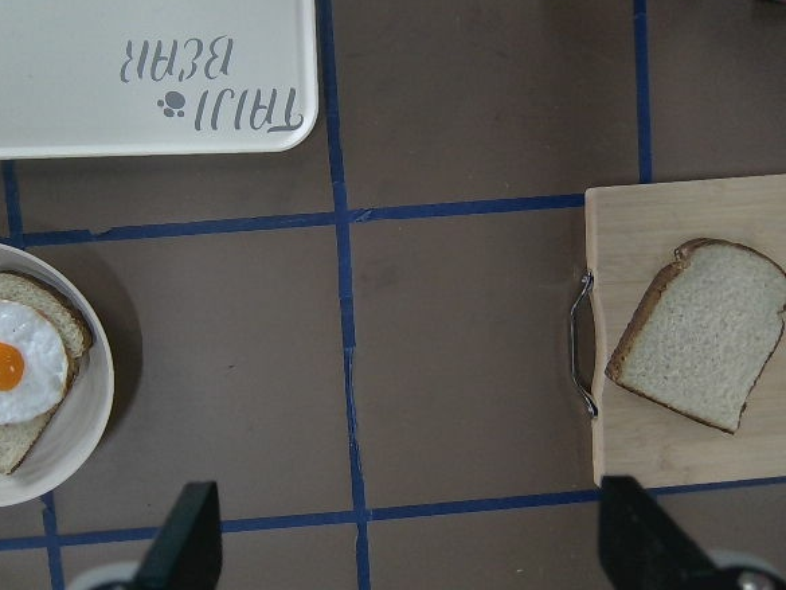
Q1. Along the approach vector, what's the offset from the TCP to the egg-topped slice at (4, 362)?
A1. about 0.284 m

Q2. Would you say the bread at (700, 338) is less than 0.2 m from the gripper's fingertips?
A2. nope

Q3. Tell me the sideways distance I'd have to cover to line up with the egg-topped slice at (4, 362).
A3. 0.267 m to the left

